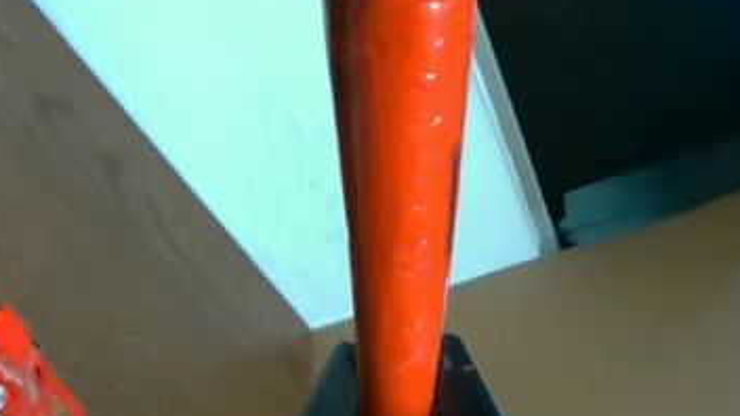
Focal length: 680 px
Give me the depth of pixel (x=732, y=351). approx. 75.9 cm
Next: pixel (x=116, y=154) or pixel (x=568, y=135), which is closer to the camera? pixel (x=116, y=154)
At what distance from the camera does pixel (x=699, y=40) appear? approx. 76.8 cm
